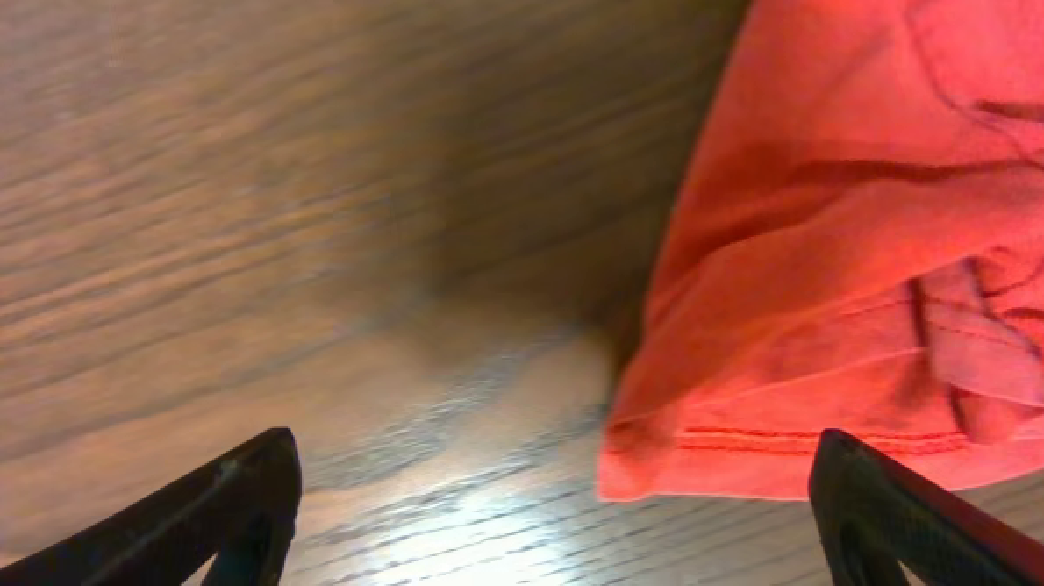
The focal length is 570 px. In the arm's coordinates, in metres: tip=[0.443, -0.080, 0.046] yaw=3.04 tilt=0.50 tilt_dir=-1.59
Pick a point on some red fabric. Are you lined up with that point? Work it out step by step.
Red fabric: at (883, 299)
Spot straight below the gripper: (562, 412)
Offset right in the image ≈ 0.081 m
Offset up in the image ≈ 0.030 m
Image right, in the arm's axes = (cos(yaw), sin(yaw)) = (cos(3.04), sin(3.04)) = (-0.995, 0.101)
Image up, in the arm's axes = (-sin(yaw), cos(yaw)) = (-0.101, -0.995)
Move = offset right · image right + offset up · image up = 0.081 · (-0.995, 0.101) + 0.030 · (-0.101, -0.995) = (-0.084, -0.022) m
Goal = tip + move = (0.443, -0.080) + (-0.084, -0.022) = (0.359, -0.102) m
Distance to move = √((-0.084)² + (-0.022)²) = 0.087 m
Lined up (within 0.02 m)? 0.087 ≥ 0.02, so no
